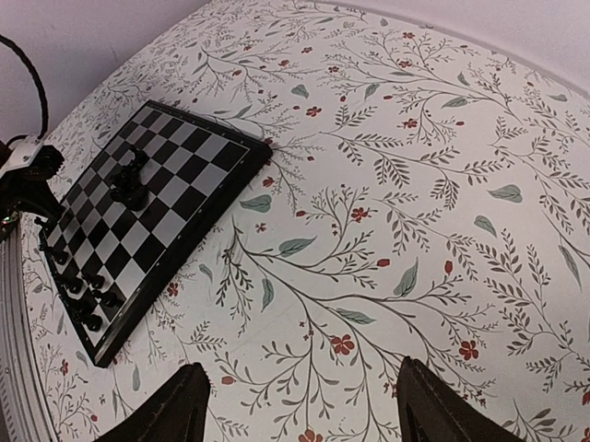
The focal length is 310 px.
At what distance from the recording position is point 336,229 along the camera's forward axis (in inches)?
10.07

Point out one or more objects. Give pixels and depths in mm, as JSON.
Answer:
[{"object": "board", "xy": [184, 193], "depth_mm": 306}]

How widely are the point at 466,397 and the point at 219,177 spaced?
0.283m

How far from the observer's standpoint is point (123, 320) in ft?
0.835

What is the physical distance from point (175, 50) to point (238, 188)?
465 millimetres

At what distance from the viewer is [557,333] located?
161 millimetres

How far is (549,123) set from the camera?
0.786 ft

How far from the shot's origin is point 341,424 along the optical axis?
0.182 m

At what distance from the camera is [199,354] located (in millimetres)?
235

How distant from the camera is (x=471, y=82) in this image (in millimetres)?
294

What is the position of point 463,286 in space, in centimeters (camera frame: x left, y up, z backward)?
(-12.1, -4.9, -20.3)

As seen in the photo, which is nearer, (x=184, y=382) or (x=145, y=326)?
(x=184, y=382)

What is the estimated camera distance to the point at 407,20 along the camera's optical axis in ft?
1.267

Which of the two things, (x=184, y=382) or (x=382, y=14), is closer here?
(x=184, y=382)

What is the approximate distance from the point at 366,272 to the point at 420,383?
6.25 inches

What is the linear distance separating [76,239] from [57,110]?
56.6cm

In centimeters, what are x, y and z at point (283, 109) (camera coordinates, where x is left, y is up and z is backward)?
(1.5, 12.8, -35.1)

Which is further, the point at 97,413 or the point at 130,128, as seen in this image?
the point at 130,128
